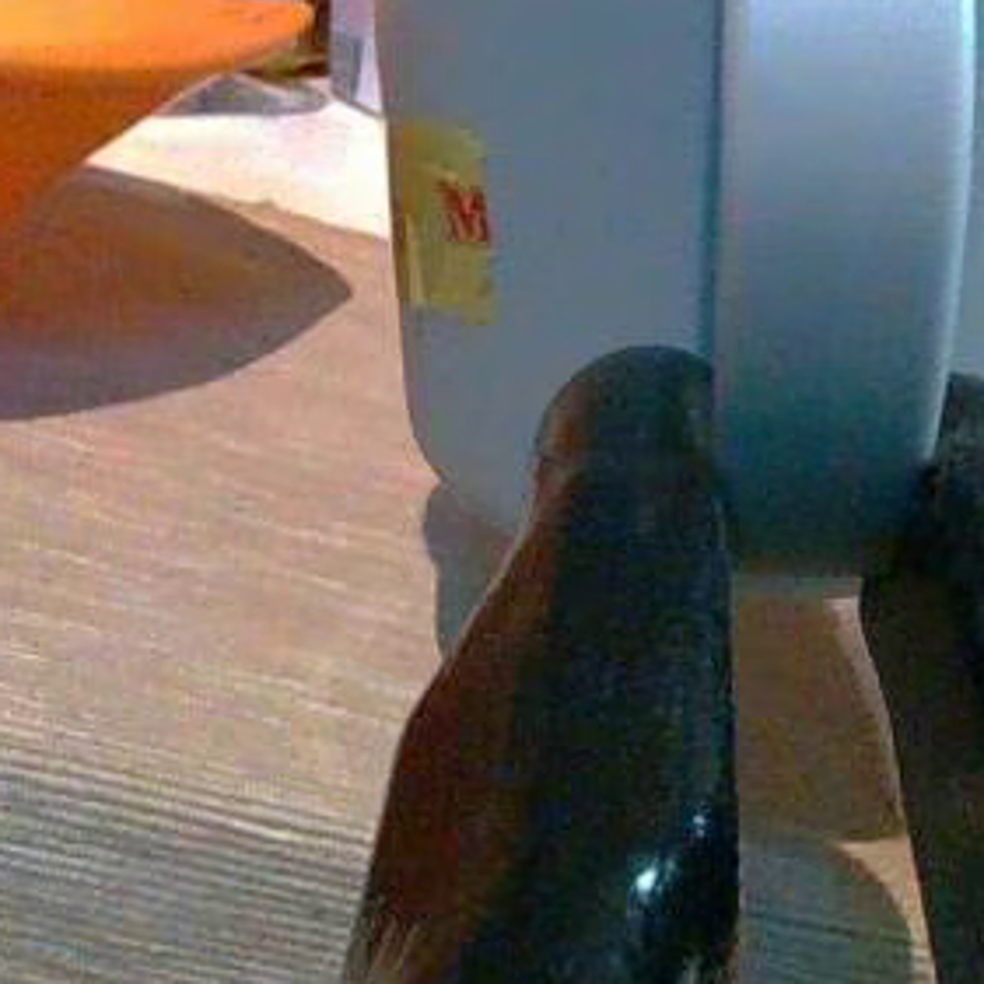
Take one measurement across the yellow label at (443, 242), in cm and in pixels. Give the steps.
True span ≈ 1.7 cm
Edges: (435, 124), (448, 313)
Apparent span = √((448 - 435)² + (313 - 124)²) = 189 px
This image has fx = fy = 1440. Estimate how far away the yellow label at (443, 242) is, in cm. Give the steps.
Depth = focal length × true span / apparent span = 1440 × 1.7 / 189 = 13.0 cm
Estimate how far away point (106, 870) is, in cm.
13.9
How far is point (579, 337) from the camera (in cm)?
11.4
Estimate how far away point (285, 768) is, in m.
0.144
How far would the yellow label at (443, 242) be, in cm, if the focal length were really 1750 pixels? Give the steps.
Depth = focal length × true span / apparent span = 1750 × 1.7 / 189 = 15.7 cm
